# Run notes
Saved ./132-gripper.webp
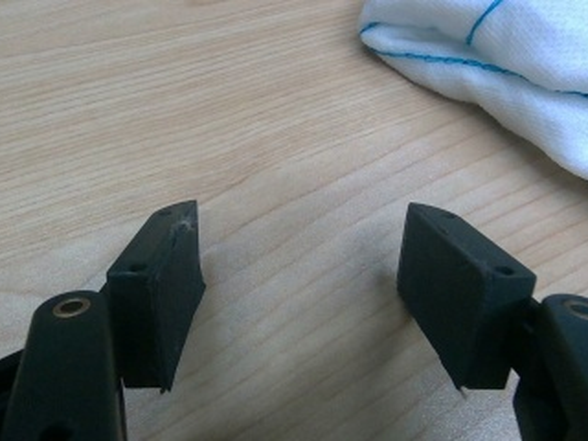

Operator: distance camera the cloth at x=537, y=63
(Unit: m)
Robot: I'd estimate 0.117 meters.
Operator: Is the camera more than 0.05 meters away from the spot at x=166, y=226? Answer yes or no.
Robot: yes
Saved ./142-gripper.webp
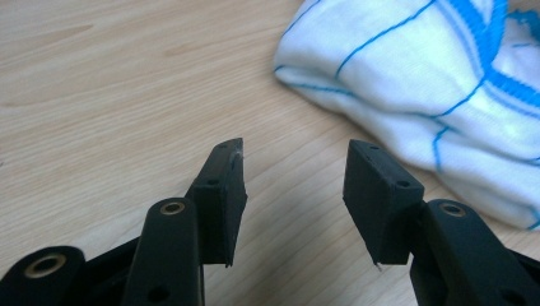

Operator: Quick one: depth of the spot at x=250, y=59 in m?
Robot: Its depth is about 0.177 meters.
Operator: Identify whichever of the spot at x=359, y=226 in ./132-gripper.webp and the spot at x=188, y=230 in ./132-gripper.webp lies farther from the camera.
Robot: Looks like the spot at x=359, y=226 in ./132-gripper.webp.
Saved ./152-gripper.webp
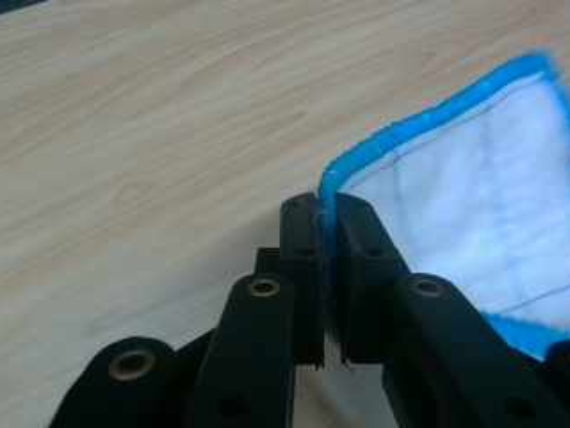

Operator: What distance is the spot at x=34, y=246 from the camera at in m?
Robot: It's roughly 0.182 meters from the lens.
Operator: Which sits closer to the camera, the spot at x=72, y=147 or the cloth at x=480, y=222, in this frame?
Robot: The cloth at x=480, y=222 is closest.
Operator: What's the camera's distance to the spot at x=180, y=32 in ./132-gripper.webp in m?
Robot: I'd estimate 0.156 meters.
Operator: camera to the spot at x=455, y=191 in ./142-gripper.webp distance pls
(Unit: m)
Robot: It's roughly 0.131 meters from the lens.
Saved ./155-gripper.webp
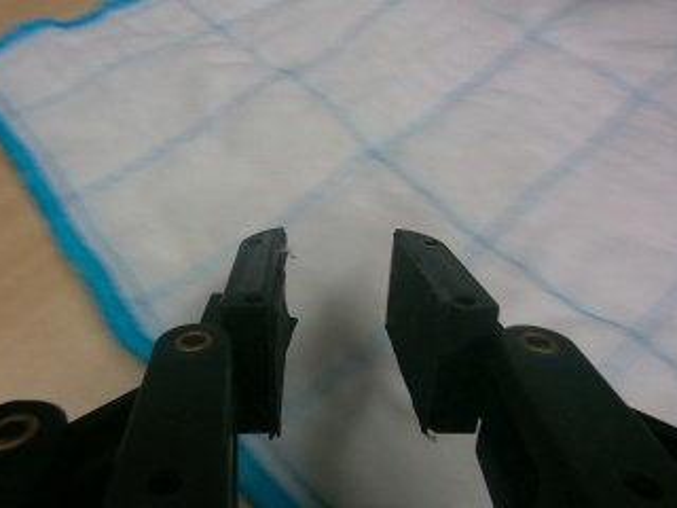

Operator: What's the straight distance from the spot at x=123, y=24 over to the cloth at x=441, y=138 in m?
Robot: Estimated: 0.141 meters.
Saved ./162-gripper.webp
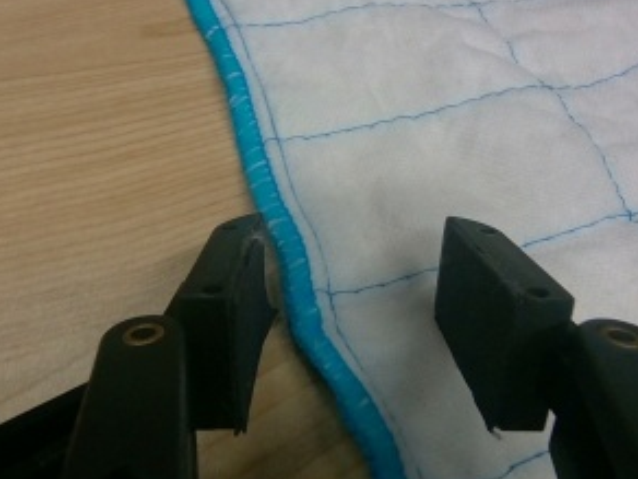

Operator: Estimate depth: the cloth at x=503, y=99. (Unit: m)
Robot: Its depth is about 0.150 meters.
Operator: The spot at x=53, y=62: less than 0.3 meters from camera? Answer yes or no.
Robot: yes
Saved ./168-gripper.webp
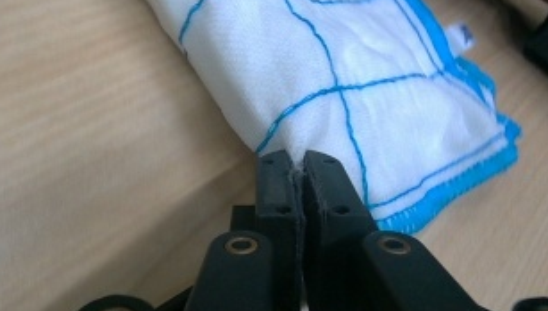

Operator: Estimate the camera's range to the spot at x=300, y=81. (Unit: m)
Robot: 0.118 meters or so.
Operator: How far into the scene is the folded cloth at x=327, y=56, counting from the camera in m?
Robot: About 0.130 meters.
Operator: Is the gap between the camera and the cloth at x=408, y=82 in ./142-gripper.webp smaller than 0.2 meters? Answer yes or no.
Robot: yes
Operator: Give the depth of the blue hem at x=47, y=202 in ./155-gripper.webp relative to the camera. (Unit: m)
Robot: It's roughly 0.139 meters from the lens.
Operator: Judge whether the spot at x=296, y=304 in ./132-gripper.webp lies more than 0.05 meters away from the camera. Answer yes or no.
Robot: yes
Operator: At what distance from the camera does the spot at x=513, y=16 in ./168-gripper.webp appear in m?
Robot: It's 0.242 meters away.
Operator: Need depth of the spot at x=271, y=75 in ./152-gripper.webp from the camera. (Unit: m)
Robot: The depth is 0.238 meters.
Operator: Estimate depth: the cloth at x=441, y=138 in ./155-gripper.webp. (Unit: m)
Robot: Its depth is about 0.164 meters.
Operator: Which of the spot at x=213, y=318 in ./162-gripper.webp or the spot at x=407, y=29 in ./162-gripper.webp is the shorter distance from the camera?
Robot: The spot at x=213, y=318 in ./162-gripper.webp, it seems.
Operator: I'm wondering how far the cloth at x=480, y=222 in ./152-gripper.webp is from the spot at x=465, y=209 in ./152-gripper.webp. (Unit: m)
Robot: Just about 0.008 meters.
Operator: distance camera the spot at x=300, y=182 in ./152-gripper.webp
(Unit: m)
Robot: 0.198 meters, roughly.
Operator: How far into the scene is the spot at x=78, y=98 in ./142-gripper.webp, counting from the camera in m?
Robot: 0.158 meters.
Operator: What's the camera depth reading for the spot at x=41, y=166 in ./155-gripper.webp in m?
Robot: Roughly 0.146 meters.
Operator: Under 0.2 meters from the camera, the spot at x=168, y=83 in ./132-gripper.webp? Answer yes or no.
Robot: yes
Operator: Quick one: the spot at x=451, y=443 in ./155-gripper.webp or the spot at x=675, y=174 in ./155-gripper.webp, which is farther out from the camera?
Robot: I think the spot at x=675, y=174 in ./155-gripper.webp.
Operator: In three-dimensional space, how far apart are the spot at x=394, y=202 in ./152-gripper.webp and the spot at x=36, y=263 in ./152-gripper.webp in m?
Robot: I get 0.165 meters.
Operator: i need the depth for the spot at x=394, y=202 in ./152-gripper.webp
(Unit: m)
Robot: That's 0.169 meters.
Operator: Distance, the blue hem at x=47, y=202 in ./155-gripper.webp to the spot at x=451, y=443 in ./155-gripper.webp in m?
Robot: Looks like 0.138 meters.
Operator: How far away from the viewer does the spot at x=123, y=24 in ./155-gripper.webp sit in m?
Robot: I'd estimate 0.187 meters.
